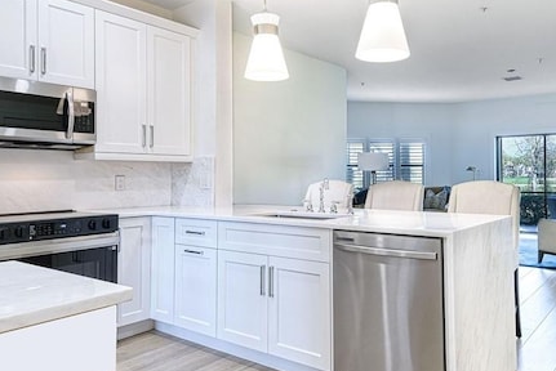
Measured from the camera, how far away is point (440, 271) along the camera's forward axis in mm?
2180

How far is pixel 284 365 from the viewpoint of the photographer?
288 centimetres

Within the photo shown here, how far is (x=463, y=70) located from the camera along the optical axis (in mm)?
6677

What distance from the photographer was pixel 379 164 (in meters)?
8.58

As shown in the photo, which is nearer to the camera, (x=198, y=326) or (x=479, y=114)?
(x=198, y=326)

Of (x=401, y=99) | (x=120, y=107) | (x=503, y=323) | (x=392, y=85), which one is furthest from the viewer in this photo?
(x=401, y=99)

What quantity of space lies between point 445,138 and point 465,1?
6.48 metres

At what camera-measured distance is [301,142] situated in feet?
19.2

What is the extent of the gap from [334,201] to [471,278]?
4.31 ft

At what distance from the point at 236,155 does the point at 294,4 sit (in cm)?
163

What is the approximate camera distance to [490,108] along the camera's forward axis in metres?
9.60

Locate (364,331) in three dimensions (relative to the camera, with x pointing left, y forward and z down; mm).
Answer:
(-434, 2460, 732)

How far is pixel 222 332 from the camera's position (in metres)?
3.07

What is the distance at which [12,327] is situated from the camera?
0.85 metres

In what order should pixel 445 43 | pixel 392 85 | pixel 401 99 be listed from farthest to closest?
pixel 401 99, pixel 392 85, pixel 445 43

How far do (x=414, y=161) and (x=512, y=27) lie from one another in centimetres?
564

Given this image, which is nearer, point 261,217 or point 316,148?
point 261,217

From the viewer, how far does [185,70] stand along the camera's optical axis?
3.89m

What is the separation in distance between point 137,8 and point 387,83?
483 centimetres

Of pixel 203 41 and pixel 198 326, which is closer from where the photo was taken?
pixel 198 326

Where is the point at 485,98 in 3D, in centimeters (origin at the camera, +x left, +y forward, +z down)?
(-412, 942, -174)

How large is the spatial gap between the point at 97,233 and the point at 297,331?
1402mm

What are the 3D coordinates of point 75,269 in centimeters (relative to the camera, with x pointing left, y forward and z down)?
(125, 295, 52)
